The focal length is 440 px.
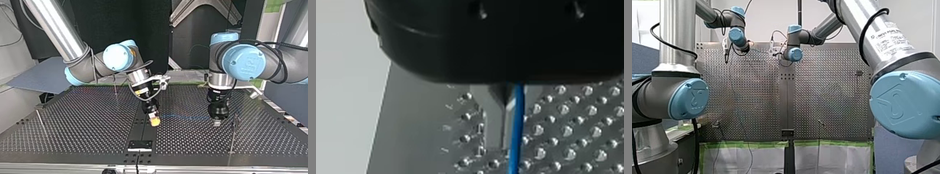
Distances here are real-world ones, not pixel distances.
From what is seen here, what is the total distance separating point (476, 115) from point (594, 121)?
0.276 ft

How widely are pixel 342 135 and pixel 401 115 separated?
0.044 metres

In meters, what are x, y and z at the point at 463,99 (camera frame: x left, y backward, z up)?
(0.005, -0.324, -0.010)

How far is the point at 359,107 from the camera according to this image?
33.2cm

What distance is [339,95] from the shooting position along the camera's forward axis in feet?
1.118

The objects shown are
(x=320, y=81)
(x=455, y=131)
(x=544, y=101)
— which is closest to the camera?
(x=455, y=131)

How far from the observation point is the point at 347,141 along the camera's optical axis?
307 millimetres

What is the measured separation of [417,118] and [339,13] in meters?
0.160

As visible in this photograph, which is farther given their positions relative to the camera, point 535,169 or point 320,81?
point 320,81

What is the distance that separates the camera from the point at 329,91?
0.344 m

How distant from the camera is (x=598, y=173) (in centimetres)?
28.0

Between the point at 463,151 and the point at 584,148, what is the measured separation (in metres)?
0.082

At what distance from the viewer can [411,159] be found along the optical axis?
0.287 meters

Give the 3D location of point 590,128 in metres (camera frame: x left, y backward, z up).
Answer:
(-0.084, -0.306, -0.029)

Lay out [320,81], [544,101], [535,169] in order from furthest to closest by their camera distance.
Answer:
[320,81], [544,101], [535,169]

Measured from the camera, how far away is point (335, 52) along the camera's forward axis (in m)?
0.376

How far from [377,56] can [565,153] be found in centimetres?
17.8

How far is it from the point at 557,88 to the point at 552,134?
0.150 ft

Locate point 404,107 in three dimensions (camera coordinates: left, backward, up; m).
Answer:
(0.048, -0.319, -0.015)

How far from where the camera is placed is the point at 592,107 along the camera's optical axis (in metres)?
0.321

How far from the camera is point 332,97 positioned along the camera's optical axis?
0.340m

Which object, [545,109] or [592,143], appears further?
[545,109]

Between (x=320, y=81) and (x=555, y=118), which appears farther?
(x=320, y=81)
